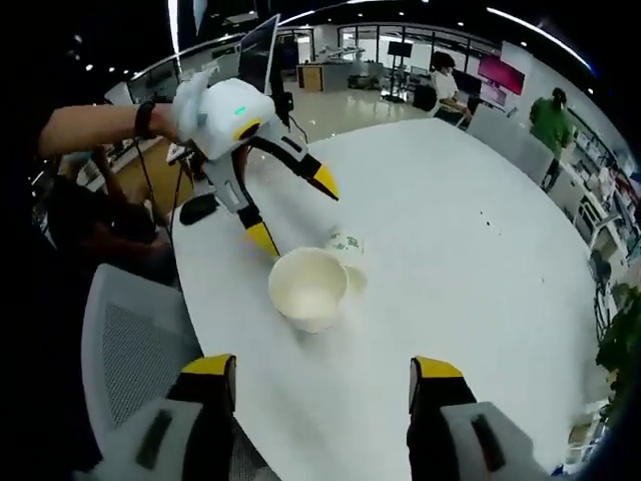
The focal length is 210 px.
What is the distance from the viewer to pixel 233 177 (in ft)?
0.628

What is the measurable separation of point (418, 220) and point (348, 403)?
336 mm

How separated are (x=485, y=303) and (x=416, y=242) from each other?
0.169m

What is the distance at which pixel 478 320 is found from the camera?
0.256 m

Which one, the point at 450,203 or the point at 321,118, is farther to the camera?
the point at 321,118

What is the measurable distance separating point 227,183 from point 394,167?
0.426 meters

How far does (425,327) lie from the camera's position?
0.262 meters

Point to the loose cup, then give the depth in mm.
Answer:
[345,244], 275 mm

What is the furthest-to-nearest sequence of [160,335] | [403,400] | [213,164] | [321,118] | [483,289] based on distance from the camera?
[321,118] > [483,289] > [160,335] > [403,400] > [213,164]

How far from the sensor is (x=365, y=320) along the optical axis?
27.5 cm

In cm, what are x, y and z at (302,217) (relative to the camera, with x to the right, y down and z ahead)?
(-3.6, -7.2, 38.7)

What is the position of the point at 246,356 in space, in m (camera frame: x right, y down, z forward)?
(-0.103, 0.137, 0.252)

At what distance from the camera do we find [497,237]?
34.3cm

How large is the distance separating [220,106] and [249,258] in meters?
0.261

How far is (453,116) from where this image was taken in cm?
128.8

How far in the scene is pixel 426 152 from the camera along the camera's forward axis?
20.92 inches

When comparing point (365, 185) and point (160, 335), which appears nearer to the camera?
point (160, 335)

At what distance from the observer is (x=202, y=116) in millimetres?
113
